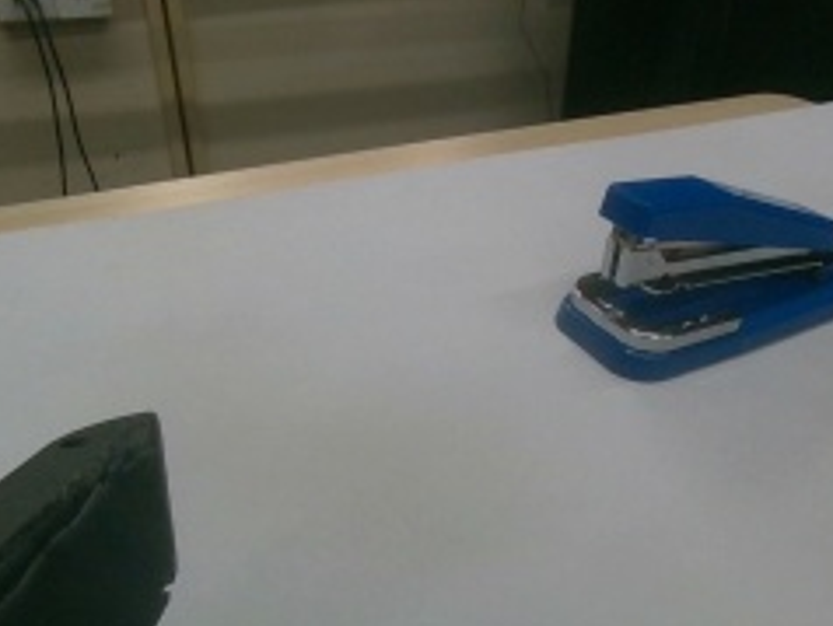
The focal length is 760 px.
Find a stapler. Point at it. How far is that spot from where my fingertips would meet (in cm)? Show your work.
Where the fingertips would meet: pixel (499, 445), depth ≈ 11.4 cm
Stapler: pixel (726, 274), depth ≈ 28.8 cm
Ahead = object depth - fingertip depth = 28.8 - 11.4 = 17.4 cm
Right of the fingertips ≈ 10.1 cm
Down from the fingertips ≈ -5.4 cm
Distance = √(ahead² + right² + down²) = √(17.4² + 10.1² + (-5.4)²) = 20.8 cm
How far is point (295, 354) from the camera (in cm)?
28.2
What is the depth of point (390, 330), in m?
0.298
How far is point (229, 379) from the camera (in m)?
0.269
